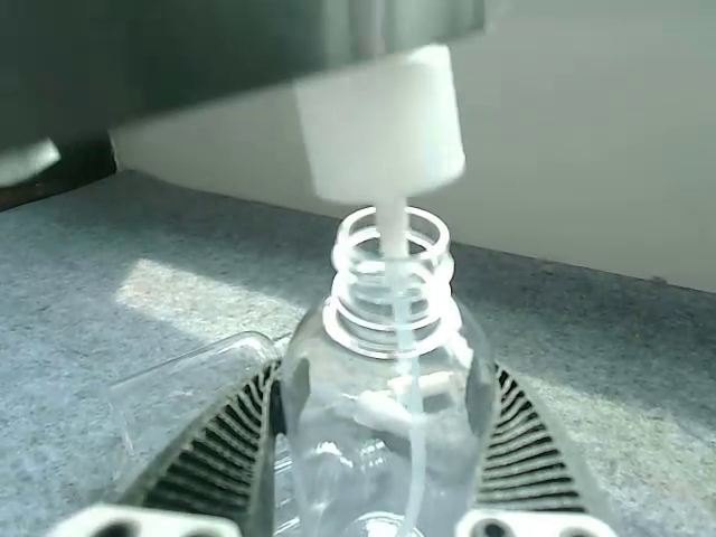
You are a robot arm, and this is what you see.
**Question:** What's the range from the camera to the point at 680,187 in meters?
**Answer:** 0.395m

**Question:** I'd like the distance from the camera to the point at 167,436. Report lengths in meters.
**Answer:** 0.292m

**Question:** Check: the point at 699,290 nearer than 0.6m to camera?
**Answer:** yes

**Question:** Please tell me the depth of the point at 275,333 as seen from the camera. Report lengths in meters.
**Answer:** 0.379m

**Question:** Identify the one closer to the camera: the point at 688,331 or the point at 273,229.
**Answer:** the point at 688,331

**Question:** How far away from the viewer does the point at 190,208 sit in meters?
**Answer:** 0.609m

